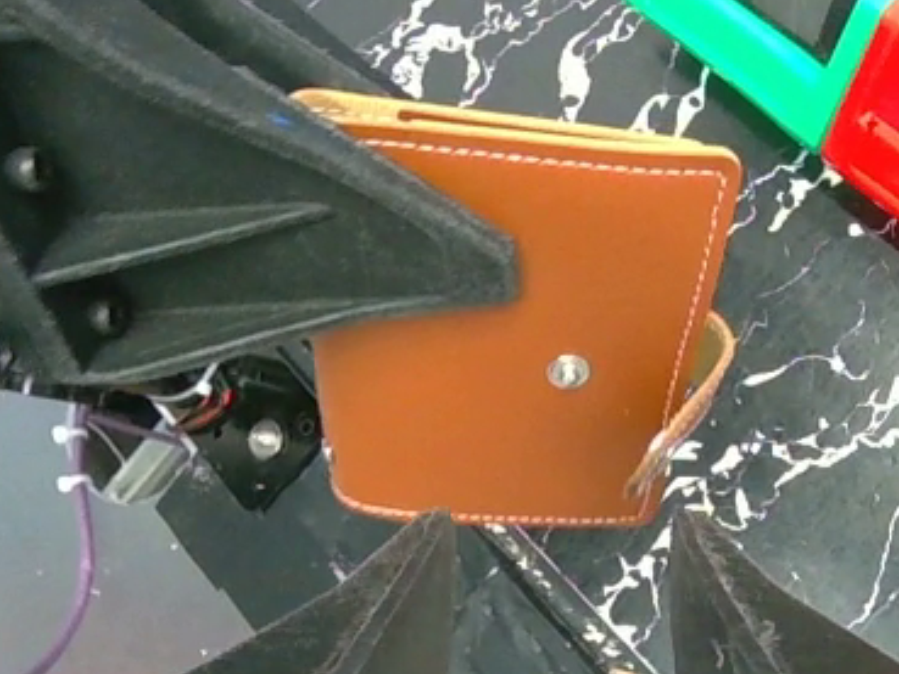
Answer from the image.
gripper tip distance to the card holder at (544, 409) (inches):
2.2
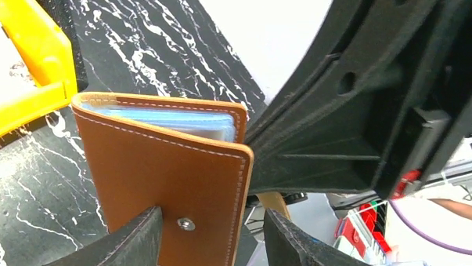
gripper tip distance to the card holder at (145, 165) (inches):
1.7
